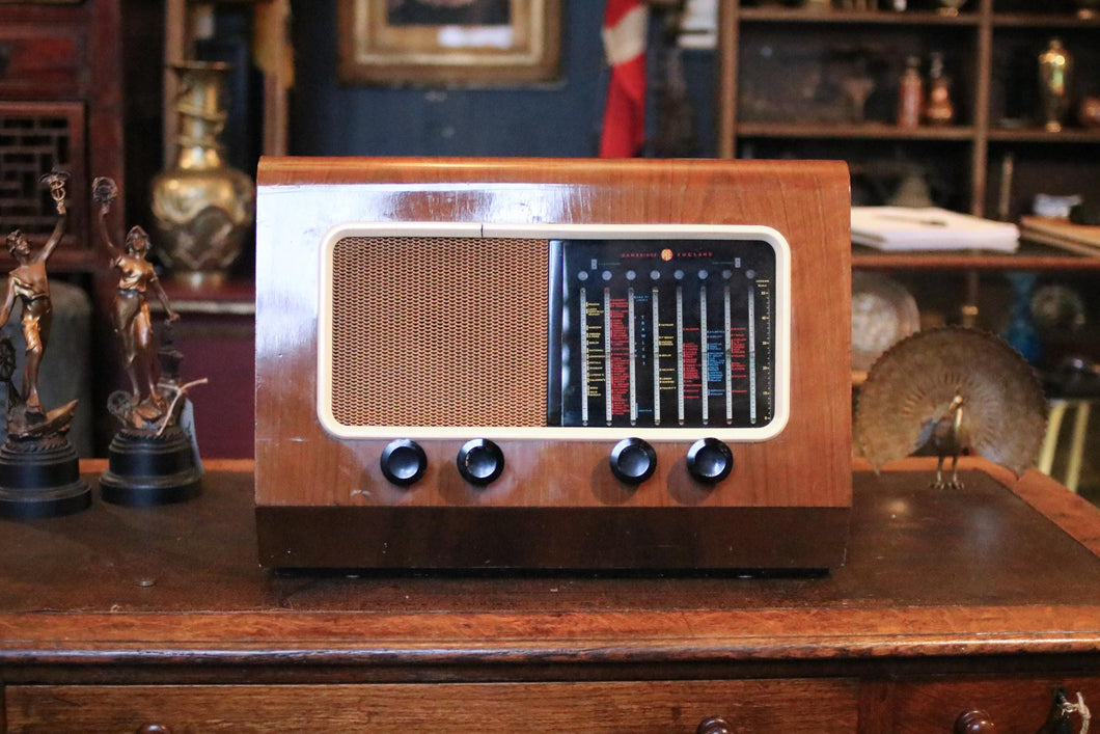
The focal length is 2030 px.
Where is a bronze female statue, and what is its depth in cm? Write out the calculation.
Pixel: (134, 305)
Edge pixels: (110, 180), (154, 417)
Size in pixels = sqrt((154 - 110)**2 + (417 - 180)**2) = 241 px
Physical size ~ 22.9 cm
Distance from the camera = focal length * physical size / size in pixels = 2030 * 22.9 / 241 = 192.9 cm
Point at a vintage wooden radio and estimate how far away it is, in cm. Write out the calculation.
Pixel: (554, 365)
Edge pixels: (259, 356), (849, 370)
Size in pixels = sqrt((849 - 259)**2 + (370 - 356)**2) = 590 px
Physical size ~ 50.6 cm
Distance from the camera = focal length * physical size / size in pixels = 2030 * 50.6 / 590 = 174.1 cm
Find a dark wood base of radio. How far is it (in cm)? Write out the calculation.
Pixel: (555, 537)
Edge pixels: (260, 537), (846, 537)
Size in pixels = 846 - 260 = 586 px
Physical size ~ 50.3 cm
Distance from the camera = focal length * physical size / size in pixels = 2030 * 50.3 / 586 = 174.2 cm
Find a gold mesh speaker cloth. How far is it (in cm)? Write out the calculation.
Pixel: (438, 331)
Edge pixels: (332, 329), (546, 333)
Size in pixels = sqrt((546 - 332)**2 + (333 - 329)**2) = 214 px
Physical size ~ 18.3 cm
Distance from the camera = focal length * physical size / size in pixels = 2030 * 18.3 / 214 = 173.6 cm
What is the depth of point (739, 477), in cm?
174.2
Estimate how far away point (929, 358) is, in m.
1.912
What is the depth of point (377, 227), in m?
1.729
